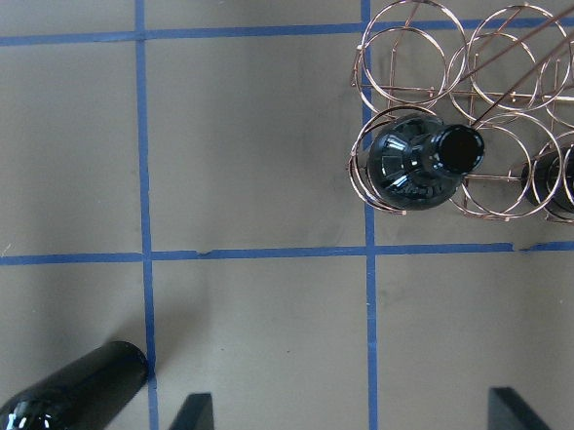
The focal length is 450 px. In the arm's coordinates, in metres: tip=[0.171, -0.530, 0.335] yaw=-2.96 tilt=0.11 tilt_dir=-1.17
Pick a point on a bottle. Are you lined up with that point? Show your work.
Bottle: at (421, 158)
Spot straight below the gripper: (333, 291)
Error right in the picture ≈ 0.051 m
Error up in the picture ≈ 0.105 m
Picture right, in the arm's axes = (cos(yaw), sin(yaw)) = (cos(-2.96), sin(-2.96)) = (-0.984, -0.181)
Picture up, in the arm's axes = (-sin(yaw), cos(yaw)) = (0.181, -0.984)
Move = error right · picture right + error up · picture up = 0.051 · (-0.984, -0.181) + 0.105 · (0.181, -0.984) = (-0.031, -0.113) m
Target = tip + move = (0.171, -0.530) + (-0.031, -0.113) = (0.140, -0.643) m
Distance to move = √((-0.031)² + (-0.113)²) = 0.117 m
Lined up (within 0.02 m)? 0.117 ≥ 0.02, so no
